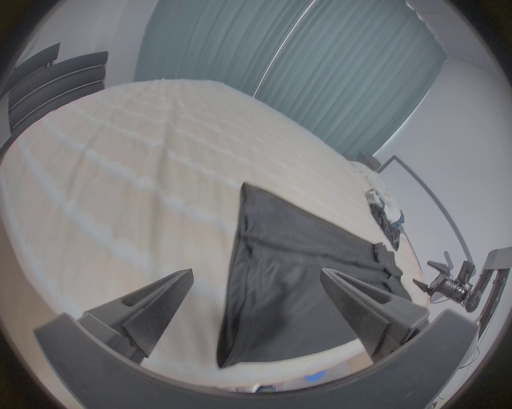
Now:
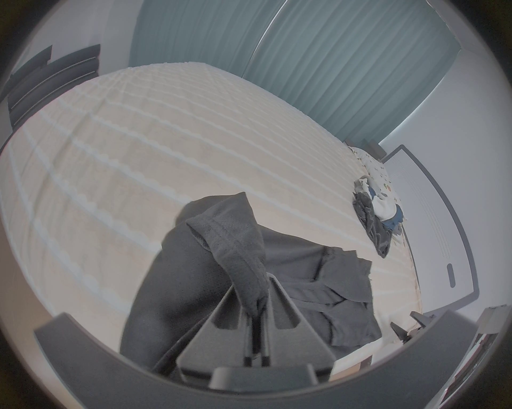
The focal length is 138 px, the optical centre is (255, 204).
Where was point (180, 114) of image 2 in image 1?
[259, 141]
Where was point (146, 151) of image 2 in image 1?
[266, 178]
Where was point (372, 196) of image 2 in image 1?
[383, 205]
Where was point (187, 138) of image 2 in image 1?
[282, 167]
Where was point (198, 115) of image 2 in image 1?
[271, 144]
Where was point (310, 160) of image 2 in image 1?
[340, 180]
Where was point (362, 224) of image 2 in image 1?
[380, 227]
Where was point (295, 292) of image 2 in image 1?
[373, 269]
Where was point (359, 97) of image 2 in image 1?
[357, 115]
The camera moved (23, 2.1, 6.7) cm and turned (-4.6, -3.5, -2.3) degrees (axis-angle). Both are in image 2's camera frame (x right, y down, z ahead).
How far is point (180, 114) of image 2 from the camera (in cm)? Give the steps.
In image 1: (259, 141)
Lens distortion: too large to triangulate
Depth by eye ~ 28.1 cm
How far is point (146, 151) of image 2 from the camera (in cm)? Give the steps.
In image 1: (266, 178)
Lens distortion: too large to triangulate
Depth by eye ~ 19.2 cm
